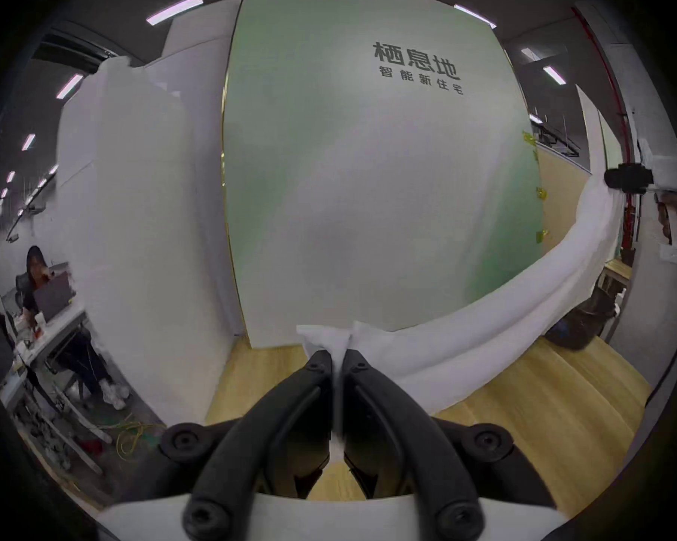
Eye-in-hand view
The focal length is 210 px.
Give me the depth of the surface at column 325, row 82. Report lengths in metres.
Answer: 0.405 metres
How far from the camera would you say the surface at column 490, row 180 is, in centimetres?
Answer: 53.7 centimetres
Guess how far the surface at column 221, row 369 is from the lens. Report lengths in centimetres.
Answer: 44.7 centimetres
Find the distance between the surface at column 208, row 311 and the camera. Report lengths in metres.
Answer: 0.440 metres
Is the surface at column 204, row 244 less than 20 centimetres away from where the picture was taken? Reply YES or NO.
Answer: NO
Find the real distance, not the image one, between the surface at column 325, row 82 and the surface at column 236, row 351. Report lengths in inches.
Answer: 30.1 inches
